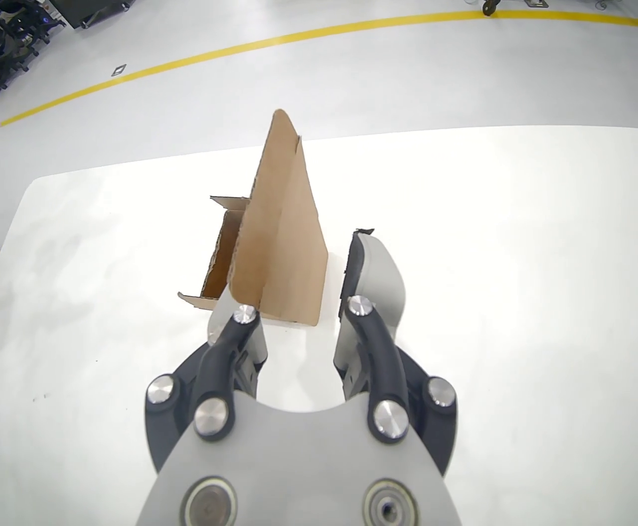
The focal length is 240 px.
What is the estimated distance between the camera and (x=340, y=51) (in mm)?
1289

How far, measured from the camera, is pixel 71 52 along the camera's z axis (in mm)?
1947

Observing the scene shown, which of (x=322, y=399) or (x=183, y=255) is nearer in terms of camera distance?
(x=322, y=399)

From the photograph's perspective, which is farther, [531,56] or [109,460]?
[531,56]

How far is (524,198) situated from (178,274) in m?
0.393

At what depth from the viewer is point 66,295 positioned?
11.93 inches

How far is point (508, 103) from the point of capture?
3.240ft

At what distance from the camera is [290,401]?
0.217 metres

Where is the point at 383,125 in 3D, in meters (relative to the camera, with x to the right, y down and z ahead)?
(0.321, -0.577, 1.068)

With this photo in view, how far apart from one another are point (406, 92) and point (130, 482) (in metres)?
1.491

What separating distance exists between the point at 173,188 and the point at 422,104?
3.894ft

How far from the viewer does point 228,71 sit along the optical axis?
54.79 inches

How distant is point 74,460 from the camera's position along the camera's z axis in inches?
9.13

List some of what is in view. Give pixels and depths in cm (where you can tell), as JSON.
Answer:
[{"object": "table", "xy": [473, 210], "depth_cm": 23.9}, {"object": "carton", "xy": [216, 259]}]

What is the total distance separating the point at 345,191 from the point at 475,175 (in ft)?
0.467

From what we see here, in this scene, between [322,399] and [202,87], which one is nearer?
[322,399]

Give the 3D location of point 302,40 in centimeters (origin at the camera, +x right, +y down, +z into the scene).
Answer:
(-5.9, -127.8, 137.8)

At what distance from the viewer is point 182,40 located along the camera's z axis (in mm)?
1614
